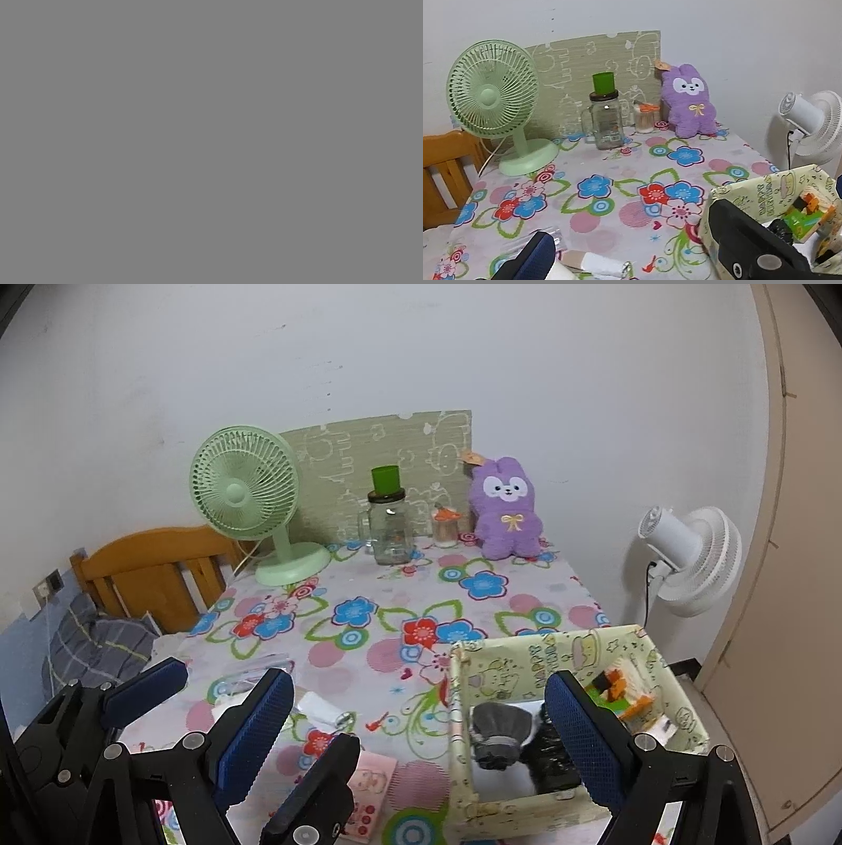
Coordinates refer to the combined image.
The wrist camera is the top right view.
The camera depth at the white floor fan at (x=817, y=125) is 703 mm.
The real width of the purple plush rabbit at (x=690, y=106) is roughly 117 mm.
